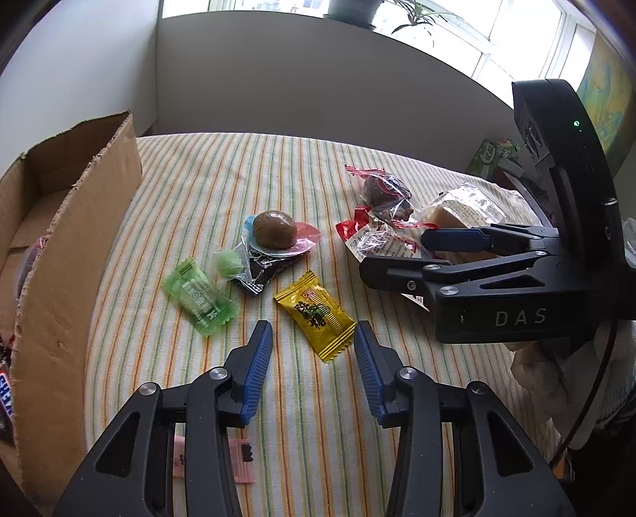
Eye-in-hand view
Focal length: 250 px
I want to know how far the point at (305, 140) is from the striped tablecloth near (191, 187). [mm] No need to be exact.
around 140 mm
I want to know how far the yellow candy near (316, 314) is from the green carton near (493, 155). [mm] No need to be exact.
around 930 mm
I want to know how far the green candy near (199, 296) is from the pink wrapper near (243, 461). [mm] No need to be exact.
around 87 mm
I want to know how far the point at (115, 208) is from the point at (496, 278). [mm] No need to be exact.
around 213 mm
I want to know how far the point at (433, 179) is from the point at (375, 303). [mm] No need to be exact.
around 212 mm
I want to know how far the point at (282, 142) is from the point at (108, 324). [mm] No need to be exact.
around 229 mm
